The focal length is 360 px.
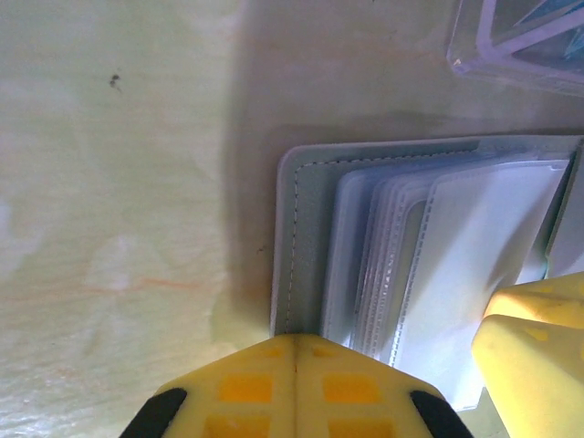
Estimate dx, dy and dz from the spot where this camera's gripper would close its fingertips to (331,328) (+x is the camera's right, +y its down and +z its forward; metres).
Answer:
(0.009, -0.001, -0.002)

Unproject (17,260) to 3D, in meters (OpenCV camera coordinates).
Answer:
(-0.047, 0.007, 0.061)

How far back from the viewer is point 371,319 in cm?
9.4

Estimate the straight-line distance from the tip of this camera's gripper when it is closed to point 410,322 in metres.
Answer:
0.031

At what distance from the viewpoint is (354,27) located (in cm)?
7.1

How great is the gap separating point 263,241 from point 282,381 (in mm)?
29

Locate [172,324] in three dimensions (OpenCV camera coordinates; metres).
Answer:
(-0.026, 0.023, 0.079)

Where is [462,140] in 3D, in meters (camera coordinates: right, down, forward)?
(0.046, -0.021, 0.095)

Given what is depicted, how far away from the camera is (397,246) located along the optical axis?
83 millimetres

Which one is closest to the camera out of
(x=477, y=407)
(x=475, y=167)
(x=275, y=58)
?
(x=275, y=58)

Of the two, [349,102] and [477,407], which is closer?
[349,102]

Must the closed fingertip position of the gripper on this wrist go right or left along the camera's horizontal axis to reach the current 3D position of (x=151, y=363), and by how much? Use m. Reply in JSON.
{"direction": "left", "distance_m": 0.033}

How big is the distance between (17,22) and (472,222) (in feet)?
0.325

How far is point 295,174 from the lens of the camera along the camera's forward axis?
7.6 centimetres

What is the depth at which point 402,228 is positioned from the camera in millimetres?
81

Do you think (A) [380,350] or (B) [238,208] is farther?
(A) [380,350]

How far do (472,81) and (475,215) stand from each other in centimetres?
3.4

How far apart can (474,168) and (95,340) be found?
93 mm

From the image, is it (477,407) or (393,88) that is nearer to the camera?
(393,88)

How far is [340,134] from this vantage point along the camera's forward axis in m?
0.079

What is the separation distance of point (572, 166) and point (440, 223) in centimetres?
7.0

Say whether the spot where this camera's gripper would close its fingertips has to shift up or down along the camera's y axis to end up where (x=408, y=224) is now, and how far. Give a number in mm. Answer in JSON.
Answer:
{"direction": "up", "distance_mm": 29}

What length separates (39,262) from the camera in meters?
0.062

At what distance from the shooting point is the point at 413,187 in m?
0.078

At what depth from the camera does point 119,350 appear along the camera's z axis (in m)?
0.076

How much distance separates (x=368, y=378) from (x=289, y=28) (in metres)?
0.068

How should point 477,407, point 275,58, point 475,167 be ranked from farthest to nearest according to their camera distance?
point 477,407, point 475,167, point 275,58
